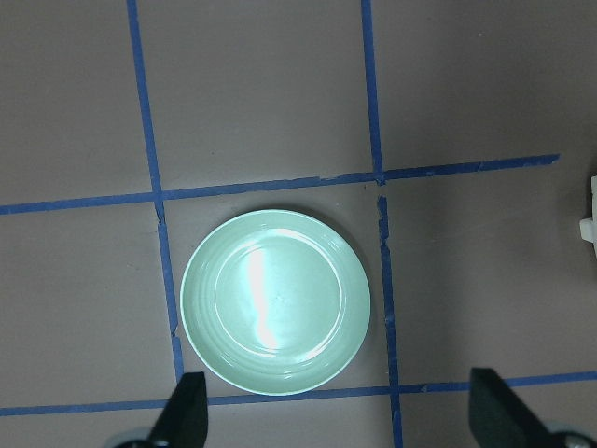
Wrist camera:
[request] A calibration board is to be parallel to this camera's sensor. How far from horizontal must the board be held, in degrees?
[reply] Approx. 8 deg.
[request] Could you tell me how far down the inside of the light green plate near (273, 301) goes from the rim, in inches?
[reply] Approx. 0.5 inches.
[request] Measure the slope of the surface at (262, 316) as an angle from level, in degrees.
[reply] Approx. 1 deg.
